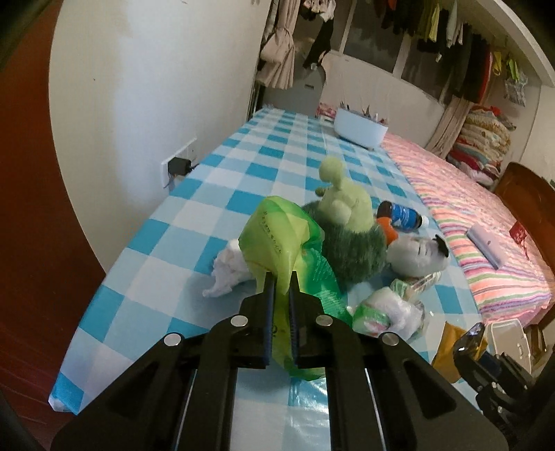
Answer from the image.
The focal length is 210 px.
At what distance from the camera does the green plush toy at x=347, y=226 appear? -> 19.3 centimetres
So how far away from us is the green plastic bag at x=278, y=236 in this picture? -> 12.0 centimetres
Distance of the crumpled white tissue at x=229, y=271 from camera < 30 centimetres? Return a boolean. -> true
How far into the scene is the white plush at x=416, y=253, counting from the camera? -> 20.8 centimetres
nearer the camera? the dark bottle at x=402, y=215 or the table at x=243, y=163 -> the dark bottle
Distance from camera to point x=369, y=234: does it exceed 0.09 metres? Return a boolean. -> true
